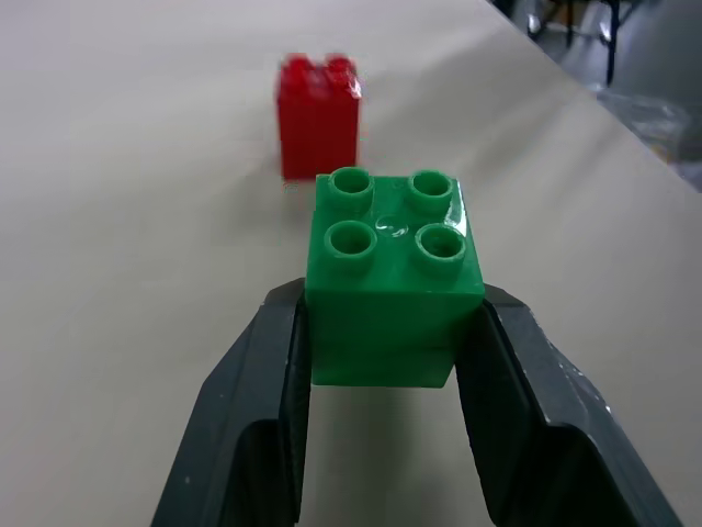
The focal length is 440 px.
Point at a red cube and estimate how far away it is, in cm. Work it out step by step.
Location: (318, 93)
Opposite edges: (278, 116), (358, 116)
Size in pixels = 358 - 278 = 80 px
Physical size: about 3.0 cm
Distance = focal length * physical size / size in pixels = 440 * 3.0 / 80 = 16.5 cm
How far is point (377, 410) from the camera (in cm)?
9.2
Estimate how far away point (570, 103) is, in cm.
23.5
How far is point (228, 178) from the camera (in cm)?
18.1
